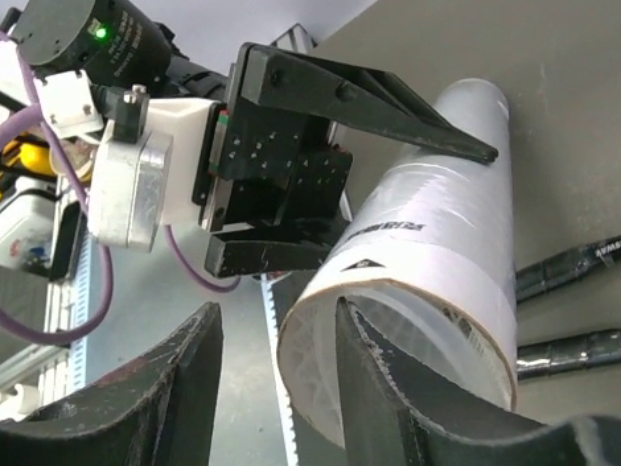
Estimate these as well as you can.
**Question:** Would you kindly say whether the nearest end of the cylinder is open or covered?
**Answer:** The nearest end of the cylinder is open.

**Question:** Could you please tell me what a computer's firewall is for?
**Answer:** Blocking unwanted network traffic

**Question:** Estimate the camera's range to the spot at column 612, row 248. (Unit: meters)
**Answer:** 0.368 meters

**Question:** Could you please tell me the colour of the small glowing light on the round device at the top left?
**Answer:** The small glowing light is green.

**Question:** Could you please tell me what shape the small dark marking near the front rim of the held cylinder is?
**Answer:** A triangle

